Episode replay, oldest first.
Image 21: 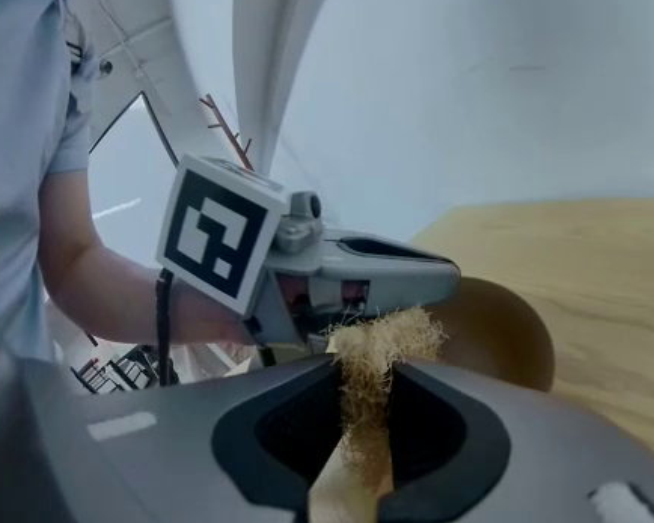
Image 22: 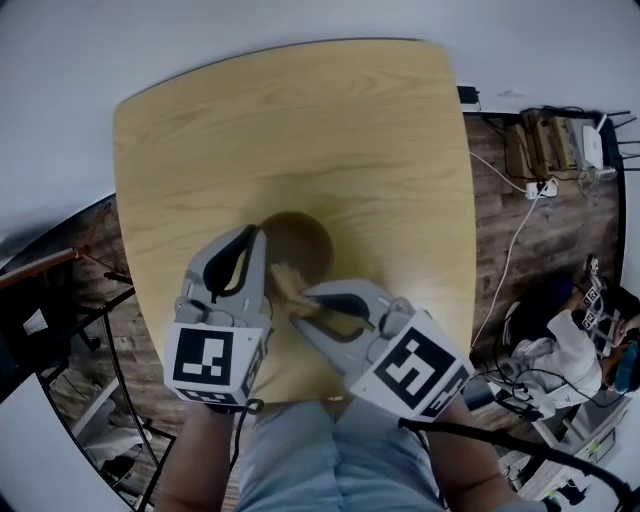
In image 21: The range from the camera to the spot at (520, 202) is 29.0cm.
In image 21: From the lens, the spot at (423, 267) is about 13.3cm away.
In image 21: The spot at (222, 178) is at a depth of 9.9cm.
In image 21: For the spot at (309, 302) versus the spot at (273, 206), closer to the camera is the spot at (273, 206).
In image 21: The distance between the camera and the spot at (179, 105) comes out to 257.0cm.
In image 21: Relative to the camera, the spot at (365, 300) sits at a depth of 13.6cm.
